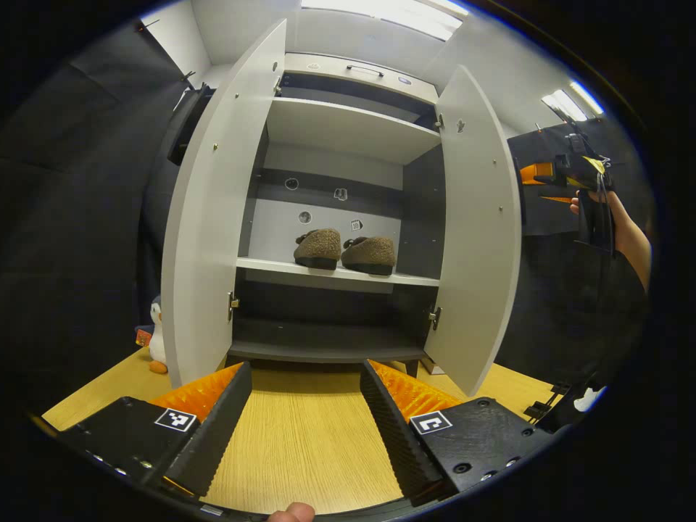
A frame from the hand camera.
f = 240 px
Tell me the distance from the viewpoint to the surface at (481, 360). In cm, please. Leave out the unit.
31.6

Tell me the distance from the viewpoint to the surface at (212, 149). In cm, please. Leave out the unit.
18.2

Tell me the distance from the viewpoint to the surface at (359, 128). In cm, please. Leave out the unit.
50.8

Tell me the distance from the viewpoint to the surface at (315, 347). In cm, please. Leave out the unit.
49.6

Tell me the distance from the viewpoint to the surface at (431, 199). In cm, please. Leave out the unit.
56.4

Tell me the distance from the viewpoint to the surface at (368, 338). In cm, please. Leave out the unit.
58.1

